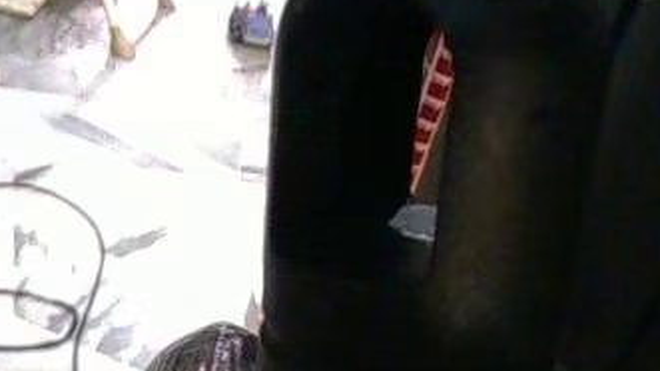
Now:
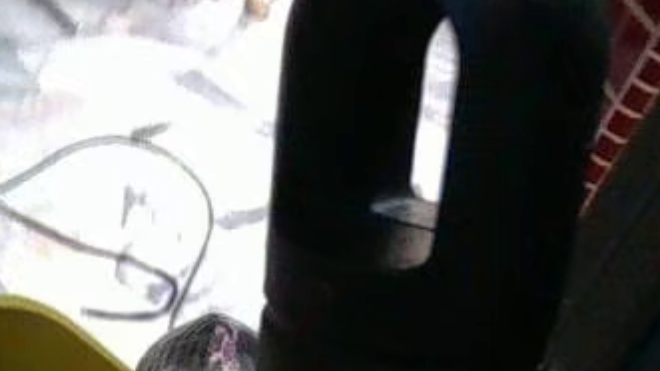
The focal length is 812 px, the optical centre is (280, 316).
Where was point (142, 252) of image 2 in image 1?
[39, 286]
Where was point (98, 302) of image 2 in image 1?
[1, 338]
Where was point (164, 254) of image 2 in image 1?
[61, 286]
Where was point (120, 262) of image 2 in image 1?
[18, 298]
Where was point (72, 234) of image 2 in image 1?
out of view
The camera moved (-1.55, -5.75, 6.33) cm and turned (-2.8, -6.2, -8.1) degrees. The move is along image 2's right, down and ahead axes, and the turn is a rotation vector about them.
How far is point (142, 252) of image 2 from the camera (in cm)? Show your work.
In image 1: (39, 286)
Lens distortion: small
With the camera's turn undone = (39, 286) rotated by (2.8, 6.2, 8.1) degrees = (140, 221)
Parallax in y = 221 - 252 = -31 px
Pixels from centre = 221 - 316 = -95 px
Depth = (focal length · move down - pixels from centre · move ahead) / parallax = (812 · (-5.75) - (-95) · 6.33) / (-31) = (-4669 - (-601.35)) / (-31) = -4067.65 / (-31) = 131.2 cm
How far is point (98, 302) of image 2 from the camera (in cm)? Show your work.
In image 1: (1, 338)
Lens distortion: small
With the camera's turn undone = (1, 338) rotated by (2.8, 6.2, 8.1) degrees = (98, 266)
Parallax in y = 266 - 302 = -36 px
Pixels from centre = 266 - 316 = -50 px
Depth = (focal length · move down - pixels from centre · move ahead) / parallax = (812 · (-5.75) - (-50) · 6.33) / (-36) = (-4669 - (-316.5)) / (-36) = -4352.5 / (-36) = 120.9 cm
